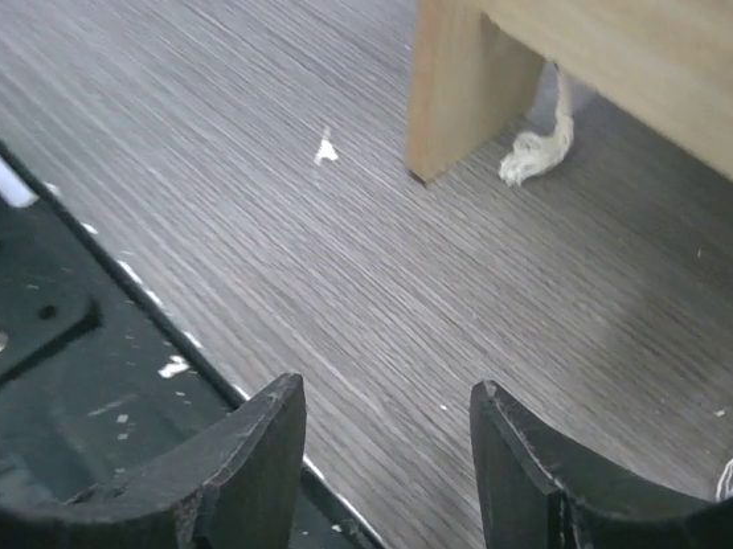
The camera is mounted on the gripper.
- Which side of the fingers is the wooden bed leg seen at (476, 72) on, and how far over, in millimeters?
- right: 34 mm
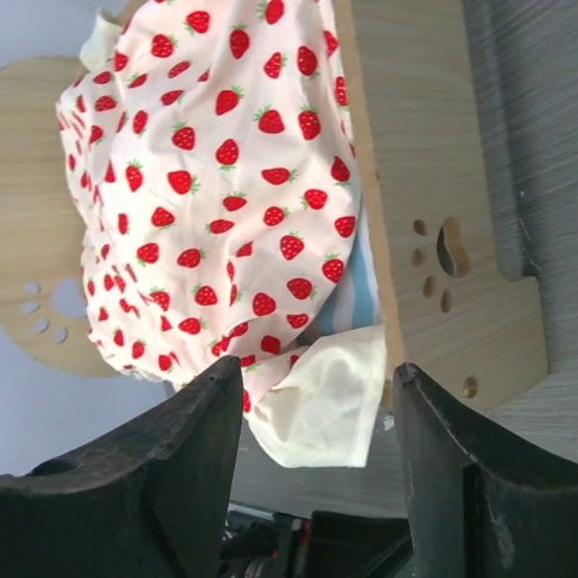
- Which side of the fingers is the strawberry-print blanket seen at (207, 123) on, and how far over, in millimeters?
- left: 72 mm
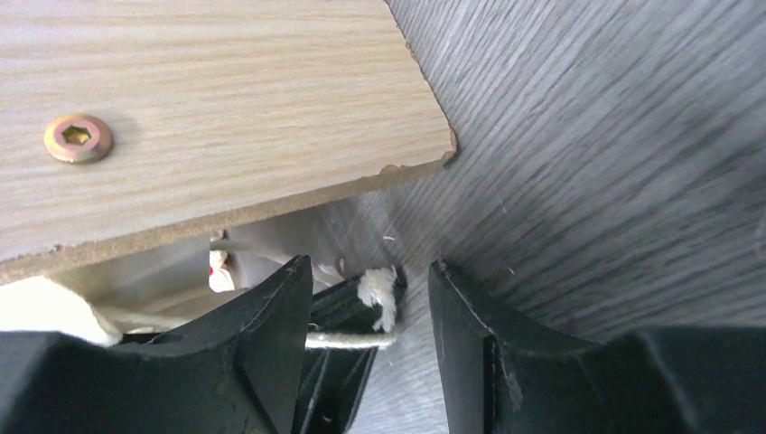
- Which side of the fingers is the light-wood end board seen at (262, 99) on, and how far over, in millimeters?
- left: 29 mm
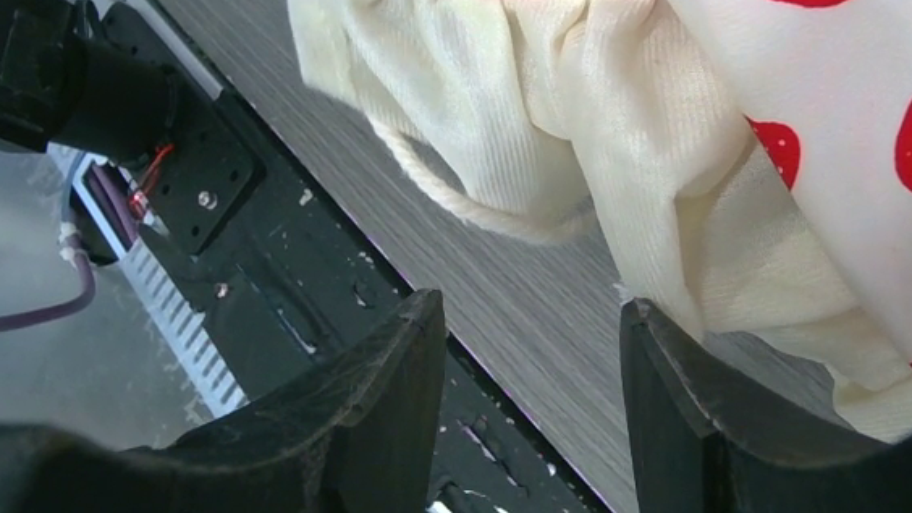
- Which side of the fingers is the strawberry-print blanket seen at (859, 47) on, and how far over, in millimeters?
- right: 58 mm
